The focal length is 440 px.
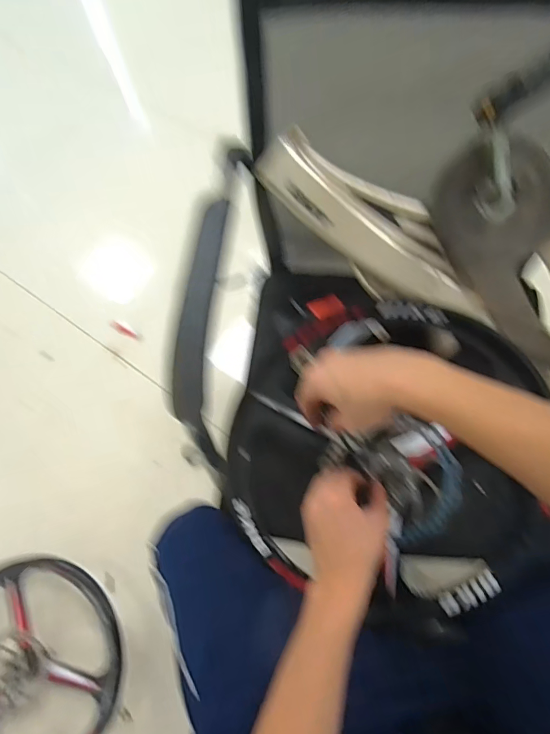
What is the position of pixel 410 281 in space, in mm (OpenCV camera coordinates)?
(176, -109, 569)

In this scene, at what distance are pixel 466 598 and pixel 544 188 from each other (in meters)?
0.507

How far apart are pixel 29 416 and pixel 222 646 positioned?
900 millimetres

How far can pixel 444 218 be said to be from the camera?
21.30 inches

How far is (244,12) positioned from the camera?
0.497 m

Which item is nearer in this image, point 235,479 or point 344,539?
point 344,539

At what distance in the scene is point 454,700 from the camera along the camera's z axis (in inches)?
18.94

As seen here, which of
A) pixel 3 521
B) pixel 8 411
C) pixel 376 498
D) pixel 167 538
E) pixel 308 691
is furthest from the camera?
pixel 8 411

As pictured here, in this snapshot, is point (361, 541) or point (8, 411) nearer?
point (361, 541)

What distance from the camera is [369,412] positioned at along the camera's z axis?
37.4cm

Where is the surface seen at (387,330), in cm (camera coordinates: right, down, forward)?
(15.7, -4.9, 60.9)

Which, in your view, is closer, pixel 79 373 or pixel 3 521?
pixel 3 521

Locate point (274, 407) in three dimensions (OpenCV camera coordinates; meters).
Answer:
(0.000, 0.053, 0.557)

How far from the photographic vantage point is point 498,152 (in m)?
0.478

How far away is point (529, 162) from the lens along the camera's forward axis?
1.653ft

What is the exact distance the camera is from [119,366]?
4.043ft

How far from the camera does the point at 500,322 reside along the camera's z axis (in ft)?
1.764

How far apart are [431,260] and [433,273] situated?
18mm

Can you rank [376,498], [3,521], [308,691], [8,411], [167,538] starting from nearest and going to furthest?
[308,691] < [376,498] < [167,538] < [3,521] < [8,411]

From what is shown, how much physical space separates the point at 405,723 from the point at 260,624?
0.201 meters

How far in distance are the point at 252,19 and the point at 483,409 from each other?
48.1 centimetres

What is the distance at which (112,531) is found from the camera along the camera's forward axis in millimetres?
1050

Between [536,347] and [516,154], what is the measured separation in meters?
0.226
